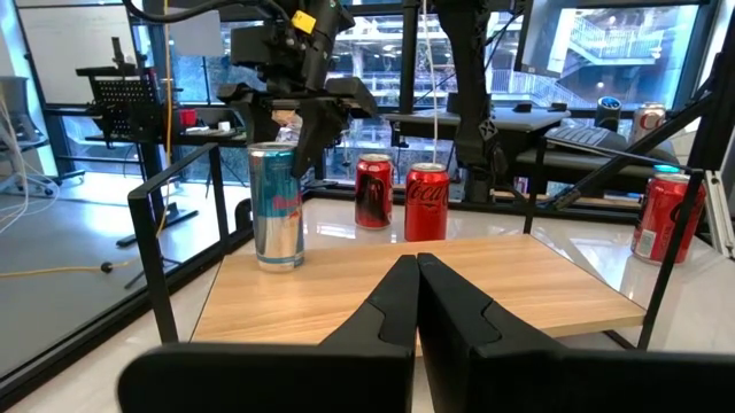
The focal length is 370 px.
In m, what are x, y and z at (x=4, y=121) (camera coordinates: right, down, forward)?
(-3.276, -0.796, 3.291)

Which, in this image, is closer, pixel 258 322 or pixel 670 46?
pixel 258 322

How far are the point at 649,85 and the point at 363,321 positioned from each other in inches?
152.89

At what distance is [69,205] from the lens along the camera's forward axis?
331.8 cm

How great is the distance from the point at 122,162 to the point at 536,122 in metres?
3.866

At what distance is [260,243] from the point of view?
0.377 meters

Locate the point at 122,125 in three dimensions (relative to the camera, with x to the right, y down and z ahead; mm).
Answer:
(-1445, -491, 2140)

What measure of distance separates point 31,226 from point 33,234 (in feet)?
0.685

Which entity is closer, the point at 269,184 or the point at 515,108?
the point at 269,184

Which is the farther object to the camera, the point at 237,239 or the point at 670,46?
the point at 670,46

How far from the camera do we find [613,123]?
7.241 ft

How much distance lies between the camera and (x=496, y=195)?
80.1 centimetres

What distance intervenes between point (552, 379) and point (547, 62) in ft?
5.050

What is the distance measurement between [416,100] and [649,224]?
819mm

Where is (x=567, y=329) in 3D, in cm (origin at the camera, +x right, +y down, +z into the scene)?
(16.3, 10.0, 30.6)

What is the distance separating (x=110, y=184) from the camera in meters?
3.586

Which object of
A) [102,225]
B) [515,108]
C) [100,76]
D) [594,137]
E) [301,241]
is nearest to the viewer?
[301,241]

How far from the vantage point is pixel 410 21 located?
1100 millimetres

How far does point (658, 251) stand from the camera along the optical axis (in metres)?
0.512

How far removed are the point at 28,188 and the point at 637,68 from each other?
5541mm

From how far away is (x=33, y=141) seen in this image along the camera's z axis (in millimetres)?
3539

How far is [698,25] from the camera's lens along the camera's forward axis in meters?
2.832

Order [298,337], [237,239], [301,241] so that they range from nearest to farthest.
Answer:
[298,337] < [301,241] < [237,239]
